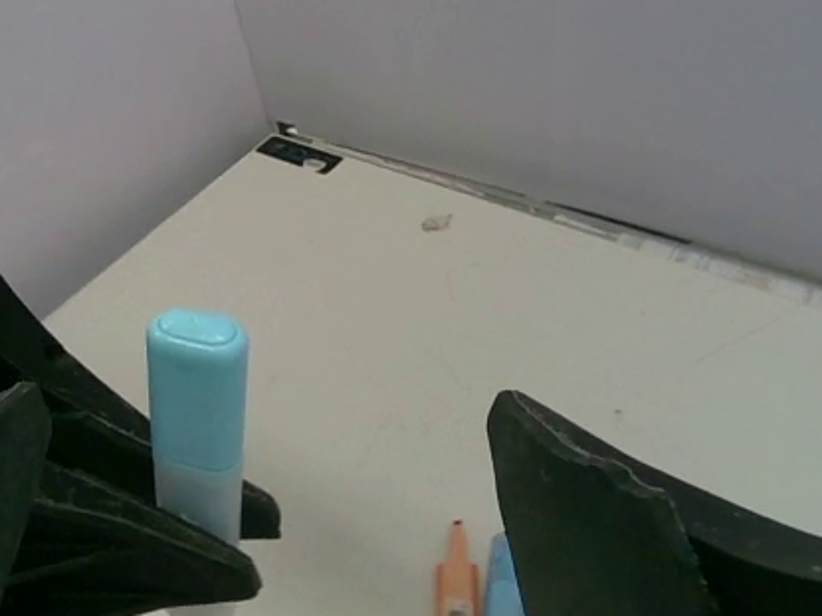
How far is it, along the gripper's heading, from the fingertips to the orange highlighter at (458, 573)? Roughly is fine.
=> Approx. 11 centimeters.
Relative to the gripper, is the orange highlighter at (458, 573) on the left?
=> No.
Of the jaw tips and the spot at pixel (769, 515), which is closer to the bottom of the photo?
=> The spot at pixel (769, 515).
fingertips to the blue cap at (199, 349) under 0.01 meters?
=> No.
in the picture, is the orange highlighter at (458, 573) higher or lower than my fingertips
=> Lower.
